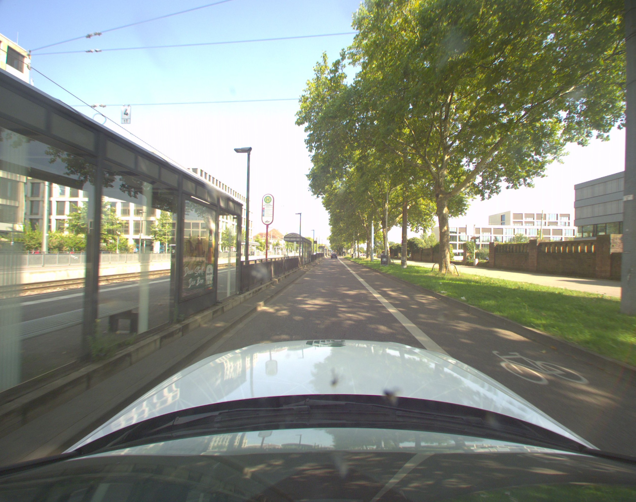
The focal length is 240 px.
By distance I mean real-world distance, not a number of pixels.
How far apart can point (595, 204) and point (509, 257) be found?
144ft

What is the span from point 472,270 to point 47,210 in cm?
7752

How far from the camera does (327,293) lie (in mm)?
9157

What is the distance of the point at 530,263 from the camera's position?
735 inches

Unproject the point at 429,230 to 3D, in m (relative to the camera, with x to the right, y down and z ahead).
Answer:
(18.24, -3.31, 40.67)

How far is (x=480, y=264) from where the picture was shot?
981 inches

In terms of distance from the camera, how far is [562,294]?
815 centimetres

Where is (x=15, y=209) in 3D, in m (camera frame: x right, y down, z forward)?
(-45.13, -5.76, 34.97)

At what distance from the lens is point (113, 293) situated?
6209mm

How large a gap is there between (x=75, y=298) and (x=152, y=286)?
201cm

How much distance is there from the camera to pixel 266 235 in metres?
10.6

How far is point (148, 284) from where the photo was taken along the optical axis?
7902 millimetres

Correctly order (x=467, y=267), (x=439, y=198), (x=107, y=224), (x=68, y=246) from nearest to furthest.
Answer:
1. (x=439, y=198)
2. (x=467, y=267)
3. (x=107, y=224)
4. (x=68, y=246)

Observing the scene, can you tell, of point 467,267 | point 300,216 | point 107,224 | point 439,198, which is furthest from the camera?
point 107,224

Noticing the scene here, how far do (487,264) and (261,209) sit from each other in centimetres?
2349

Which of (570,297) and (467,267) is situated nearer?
(570,297)

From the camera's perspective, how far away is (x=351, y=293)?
9008 mm

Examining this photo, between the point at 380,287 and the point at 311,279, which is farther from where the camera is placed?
the point at 311,279

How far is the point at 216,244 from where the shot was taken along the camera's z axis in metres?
5.29

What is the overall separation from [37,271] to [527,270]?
30.9 meters

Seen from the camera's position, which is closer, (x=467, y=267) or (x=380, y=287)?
(x=380, y=287)

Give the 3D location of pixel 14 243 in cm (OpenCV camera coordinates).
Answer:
(-3484, -71, 2691)

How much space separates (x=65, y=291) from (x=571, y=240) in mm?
26746
